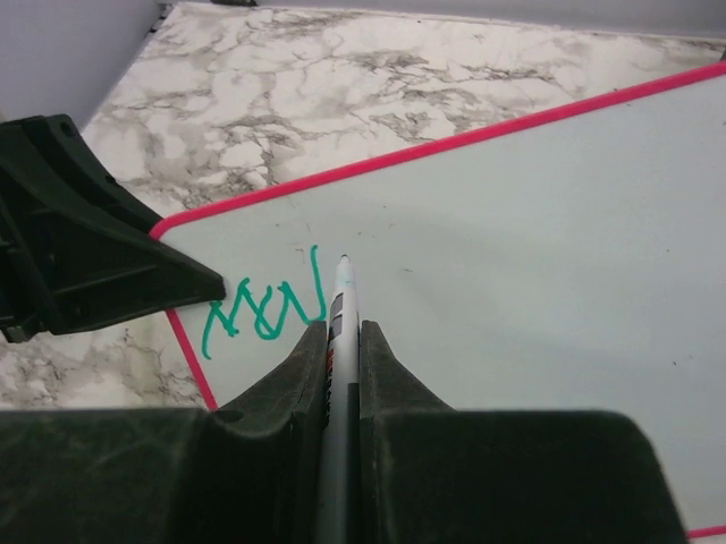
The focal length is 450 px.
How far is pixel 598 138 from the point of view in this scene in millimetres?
215

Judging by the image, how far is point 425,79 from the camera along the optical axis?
51.4 cm

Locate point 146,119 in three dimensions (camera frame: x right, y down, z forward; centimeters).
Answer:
(-29.4, -20.8, 59.2)

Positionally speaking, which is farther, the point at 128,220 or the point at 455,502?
the point at 128,220

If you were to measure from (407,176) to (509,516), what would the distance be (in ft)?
0.667

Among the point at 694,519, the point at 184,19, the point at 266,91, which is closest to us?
the point at 694,519

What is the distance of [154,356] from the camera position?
0.441 m

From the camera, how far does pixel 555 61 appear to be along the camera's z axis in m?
0.485

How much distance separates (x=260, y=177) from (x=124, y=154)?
20.9 cm

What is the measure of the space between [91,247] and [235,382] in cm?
10.5

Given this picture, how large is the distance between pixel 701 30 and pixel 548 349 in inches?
17.27

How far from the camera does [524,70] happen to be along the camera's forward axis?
0.489 meters

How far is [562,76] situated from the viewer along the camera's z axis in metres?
0.475

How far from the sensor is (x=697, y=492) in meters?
0.273

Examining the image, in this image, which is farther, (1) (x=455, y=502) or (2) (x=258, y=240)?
(2) (x=258, y=240)

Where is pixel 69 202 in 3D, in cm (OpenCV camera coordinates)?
(-13.8, -3.4, 20.5)

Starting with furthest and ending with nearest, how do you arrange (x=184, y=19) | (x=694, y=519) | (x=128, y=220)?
(x=184, y=19), (x=694, y=519), (x=128, y=220)

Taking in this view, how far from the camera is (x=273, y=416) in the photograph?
0.075 metres

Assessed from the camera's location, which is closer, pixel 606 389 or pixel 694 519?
pixel 606 389

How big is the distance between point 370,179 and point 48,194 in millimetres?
148

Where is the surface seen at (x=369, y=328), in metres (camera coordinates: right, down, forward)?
(0.001, 0.016, 0.135)

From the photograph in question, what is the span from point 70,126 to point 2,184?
0.184ft

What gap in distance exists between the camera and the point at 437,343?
0.251 m
